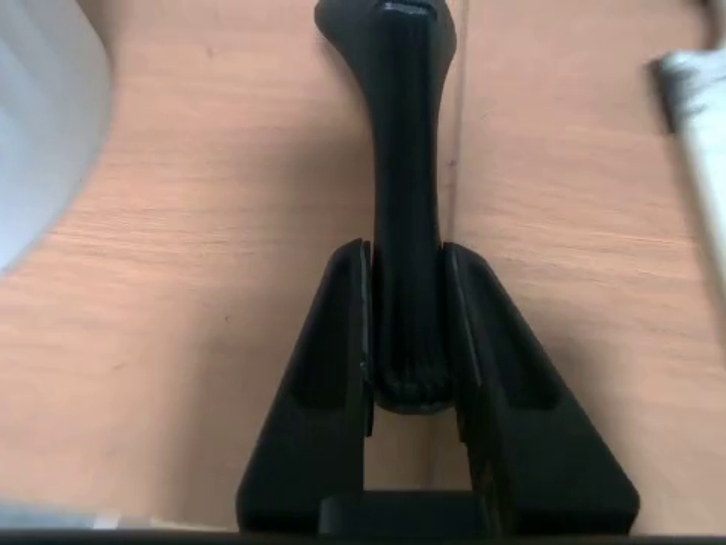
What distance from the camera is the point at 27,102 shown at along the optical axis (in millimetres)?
135

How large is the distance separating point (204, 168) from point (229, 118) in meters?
0.022

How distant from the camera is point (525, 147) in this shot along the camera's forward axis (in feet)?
0.562

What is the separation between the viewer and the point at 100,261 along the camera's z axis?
5.83 inches

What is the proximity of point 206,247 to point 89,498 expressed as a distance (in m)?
0.071

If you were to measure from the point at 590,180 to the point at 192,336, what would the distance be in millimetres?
134

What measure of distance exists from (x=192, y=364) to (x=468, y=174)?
4.11 inches

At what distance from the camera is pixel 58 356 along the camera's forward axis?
0.135 m

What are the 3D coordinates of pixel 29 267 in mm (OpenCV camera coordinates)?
(-98, -2, 147)

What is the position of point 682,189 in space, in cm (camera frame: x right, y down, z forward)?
(10.3, -2.7, 15.8)

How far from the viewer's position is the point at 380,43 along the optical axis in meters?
0.139

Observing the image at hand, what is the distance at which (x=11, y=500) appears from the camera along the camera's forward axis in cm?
11.7

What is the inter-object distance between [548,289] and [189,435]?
10.4cm

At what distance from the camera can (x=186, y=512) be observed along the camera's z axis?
11.4 cm

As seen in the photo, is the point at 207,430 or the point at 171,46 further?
the point at 171,46

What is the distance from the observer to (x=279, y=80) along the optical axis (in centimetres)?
17.9

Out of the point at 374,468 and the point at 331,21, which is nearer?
the point at 374,468

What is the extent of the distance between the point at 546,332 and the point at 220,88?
13.7cm

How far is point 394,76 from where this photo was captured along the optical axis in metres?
0.137

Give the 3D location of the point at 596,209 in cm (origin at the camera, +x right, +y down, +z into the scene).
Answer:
(7.5, -2.0, 15.7)

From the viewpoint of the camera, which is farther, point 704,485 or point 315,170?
point 315,170
